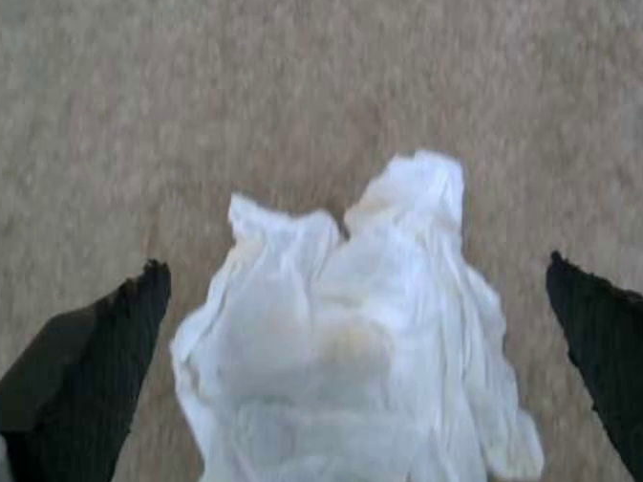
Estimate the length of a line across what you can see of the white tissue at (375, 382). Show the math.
Real size ≈ 10.2 cm
Edges: (189, 427), (505, 352)
Size in pixels = √((505 − 189)² + (427 − 352)²) = 325 px
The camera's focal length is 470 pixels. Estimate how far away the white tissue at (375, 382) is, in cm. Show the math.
Depth = focal length × real size / size in pixels = 470 × 10.2 / 325 = 14.8 cm
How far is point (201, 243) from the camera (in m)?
0.165
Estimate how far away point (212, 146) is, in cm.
17.3
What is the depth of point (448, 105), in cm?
18.4
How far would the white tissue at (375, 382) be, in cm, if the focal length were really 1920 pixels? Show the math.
Depth = focal length × real size / size in pixels = 1920 × 10.2 / 325 = 60.3 cm
